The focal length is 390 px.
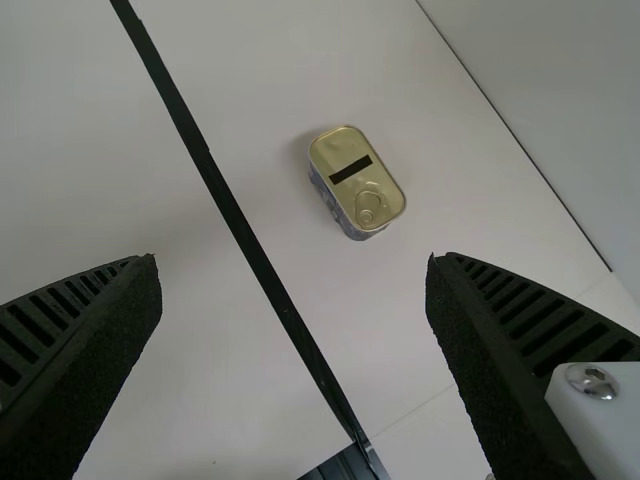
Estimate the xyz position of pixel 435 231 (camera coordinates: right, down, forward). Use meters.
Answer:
(0.116, -0.008, 0.397)

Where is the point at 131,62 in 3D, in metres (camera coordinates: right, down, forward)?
(-0.201, -0.188, 0.414)

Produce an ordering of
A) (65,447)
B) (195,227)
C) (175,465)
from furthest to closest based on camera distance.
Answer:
(195,227)
(175,465)
(65,447)

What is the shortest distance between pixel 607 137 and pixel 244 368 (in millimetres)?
380

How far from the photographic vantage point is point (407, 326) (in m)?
0.370

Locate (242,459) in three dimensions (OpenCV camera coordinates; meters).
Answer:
(-0.066, 0.186, 0.328)

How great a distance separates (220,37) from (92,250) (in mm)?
264

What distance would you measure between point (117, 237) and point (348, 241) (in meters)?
0.219

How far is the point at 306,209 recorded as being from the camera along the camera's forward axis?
0.390 m

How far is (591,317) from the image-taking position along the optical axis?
0.252 feet

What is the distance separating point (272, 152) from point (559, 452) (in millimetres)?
377

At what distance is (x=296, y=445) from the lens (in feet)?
1.099

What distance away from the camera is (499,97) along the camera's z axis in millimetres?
429

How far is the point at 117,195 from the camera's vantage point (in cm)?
37.6

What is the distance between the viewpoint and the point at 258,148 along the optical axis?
1.320 ft

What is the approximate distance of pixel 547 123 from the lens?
39.0 centimetres

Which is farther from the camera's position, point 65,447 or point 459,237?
point 459,237

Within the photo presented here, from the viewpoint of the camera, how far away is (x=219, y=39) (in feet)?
1.414

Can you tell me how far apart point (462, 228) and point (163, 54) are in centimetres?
36.7

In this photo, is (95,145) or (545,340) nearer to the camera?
(545,340)

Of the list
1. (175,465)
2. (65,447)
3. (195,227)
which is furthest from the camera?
(195,227)

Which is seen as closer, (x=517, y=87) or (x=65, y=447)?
(x=65, y=447)

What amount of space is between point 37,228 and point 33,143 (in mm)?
89
